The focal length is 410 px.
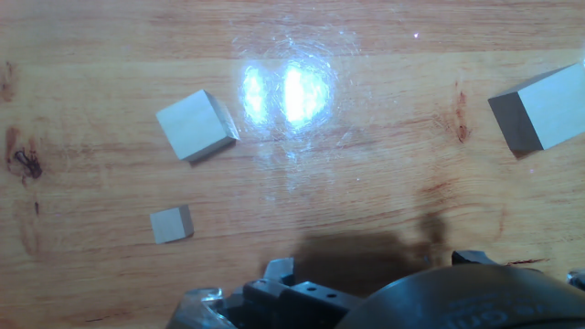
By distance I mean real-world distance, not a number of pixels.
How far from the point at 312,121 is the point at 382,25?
0.120 metres

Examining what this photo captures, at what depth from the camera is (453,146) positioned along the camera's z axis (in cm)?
42.5

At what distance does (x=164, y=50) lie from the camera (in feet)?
1.392

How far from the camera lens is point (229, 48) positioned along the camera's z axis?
1.390 ft

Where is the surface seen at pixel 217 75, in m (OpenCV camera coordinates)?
(-0.083, -0.094, 0.424)

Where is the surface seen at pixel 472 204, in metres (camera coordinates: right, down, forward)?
(0.178, 0.038, 0.426)

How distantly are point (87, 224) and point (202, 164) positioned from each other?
13.4 centimetres

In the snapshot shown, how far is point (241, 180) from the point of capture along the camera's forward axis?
42.7cm

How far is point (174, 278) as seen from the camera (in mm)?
430

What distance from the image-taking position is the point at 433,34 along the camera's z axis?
422mm

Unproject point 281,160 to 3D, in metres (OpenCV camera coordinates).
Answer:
(-0.018, -0.007, 0.426)

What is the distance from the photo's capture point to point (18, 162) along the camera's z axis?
428mm

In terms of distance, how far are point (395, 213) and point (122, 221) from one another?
0.926 ft

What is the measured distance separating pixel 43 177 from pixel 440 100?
0.415 meters

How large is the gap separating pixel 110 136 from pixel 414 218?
32.4 cm

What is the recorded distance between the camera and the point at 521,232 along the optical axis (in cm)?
42.7

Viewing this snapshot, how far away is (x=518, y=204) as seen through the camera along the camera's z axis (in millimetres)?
426

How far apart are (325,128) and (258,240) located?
0.136 m
